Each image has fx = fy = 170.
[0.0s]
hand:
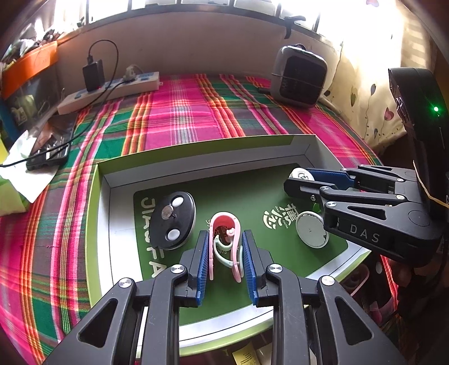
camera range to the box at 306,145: 19.5 cm
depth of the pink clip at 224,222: 12.2 cm
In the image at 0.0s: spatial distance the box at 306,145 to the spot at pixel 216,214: 15.1 cm
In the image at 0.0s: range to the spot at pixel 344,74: 37.2 cm
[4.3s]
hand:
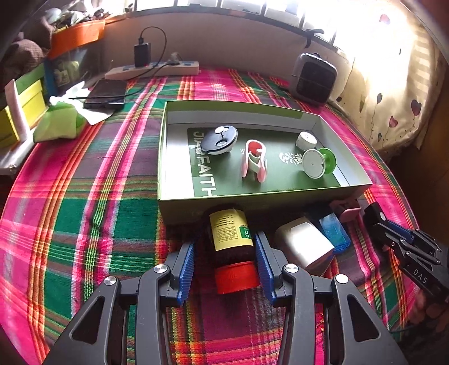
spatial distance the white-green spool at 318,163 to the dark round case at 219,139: 11.1 cm
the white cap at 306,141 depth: 20.3 cm
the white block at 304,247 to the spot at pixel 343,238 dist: 4.2 cm
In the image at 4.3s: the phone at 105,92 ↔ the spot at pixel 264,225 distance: 33.0 cm
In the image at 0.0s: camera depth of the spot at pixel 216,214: 12.2 cm
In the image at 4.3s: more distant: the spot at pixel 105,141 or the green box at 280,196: the spot at pixel 105,141
